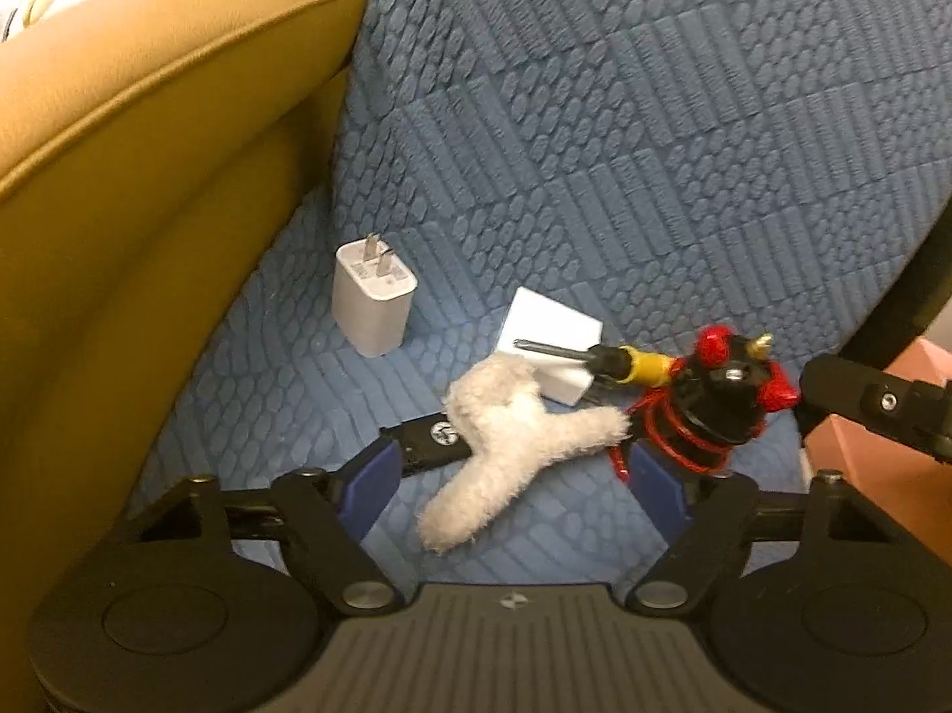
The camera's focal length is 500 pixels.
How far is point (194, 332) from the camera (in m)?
0.188
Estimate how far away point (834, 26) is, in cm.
18.1
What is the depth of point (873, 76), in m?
0.190
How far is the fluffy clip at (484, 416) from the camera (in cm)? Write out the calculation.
Real size ≈ 5.2 cm
Edge pixels: (459, 378), (527, 483)
Size in the image = sqrt((527 - 459)^2 + (483 - 378)^2) = 125 px
Depth = focal length * real size / size in the image = 500 * 5.2 / 125 = 20.8 cm
